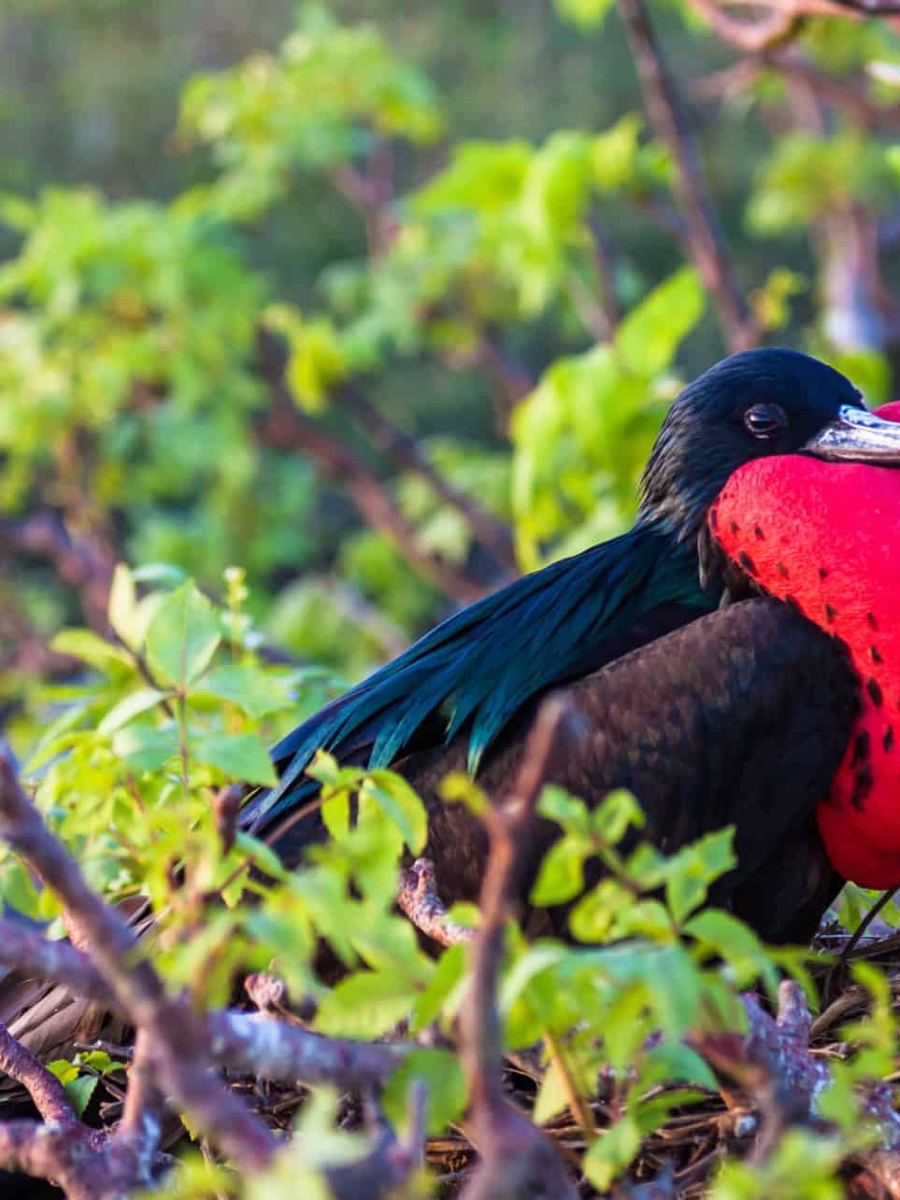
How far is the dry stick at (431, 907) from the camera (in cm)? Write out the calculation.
Opposite edges: (413, 862), (465, 943)
Physical size ≈ 3.7 cm
Size in the image = √((465 − 413)² + (943 − 862)²) = 96 px
Focal length ≈ 26760 px
Distance from the camera = focal length × physical size ÷ size in the image = 26760 × 3.7 ÷ 96 = 1031.4 cm
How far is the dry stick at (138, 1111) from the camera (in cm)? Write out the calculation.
Opposite edges: (143, 1041), (130, 1196)
Physical size ≈ 6.0 cm
Size in the image = √((143 − 130)² + (1196 − 1041)²) = 156 px
Distance from the camera = focal length × physical size ÷ size in the image = 26760 × 6.0 ÷ 156 = 1029.2 cm
